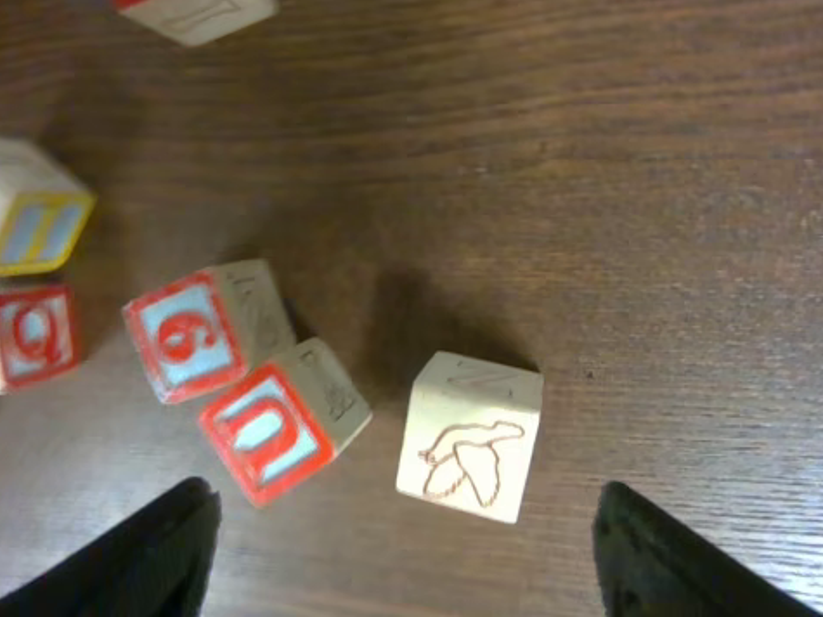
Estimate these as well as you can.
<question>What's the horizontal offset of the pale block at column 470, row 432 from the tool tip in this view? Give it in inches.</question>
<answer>0.6 in to the right.</answer>
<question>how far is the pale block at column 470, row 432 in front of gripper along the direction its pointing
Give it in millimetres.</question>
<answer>Around 36 mm.</answer>
